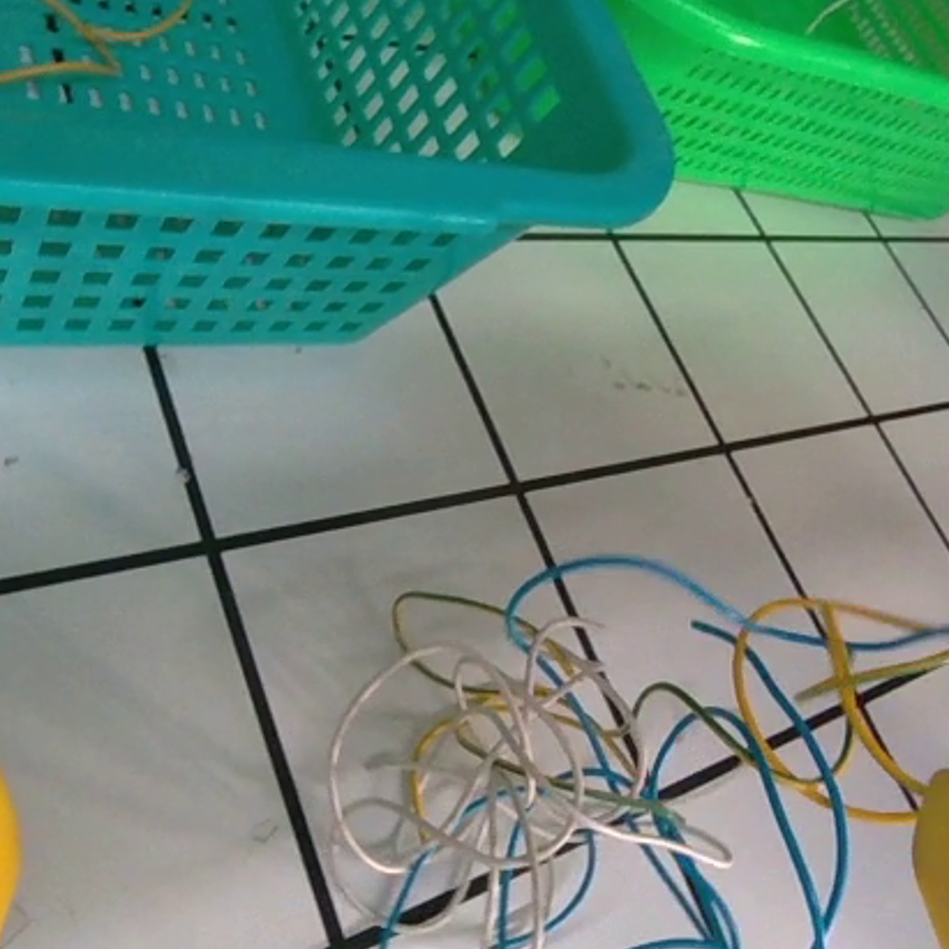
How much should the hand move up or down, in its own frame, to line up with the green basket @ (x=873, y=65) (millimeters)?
61mm up.
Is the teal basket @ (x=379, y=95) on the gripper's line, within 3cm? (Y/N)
N.
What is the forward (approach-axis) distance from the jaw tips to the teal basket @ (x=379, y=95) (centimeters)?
About 24cm.
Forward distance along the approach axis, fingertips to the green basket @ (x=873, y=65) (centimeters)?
About 29cm.
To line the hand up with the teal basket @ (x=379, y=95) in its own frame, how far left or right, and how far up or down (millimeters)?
25mm to the left, 54mm up.
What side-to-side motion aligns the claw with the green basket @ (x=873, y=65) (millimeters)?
148mm to the right.
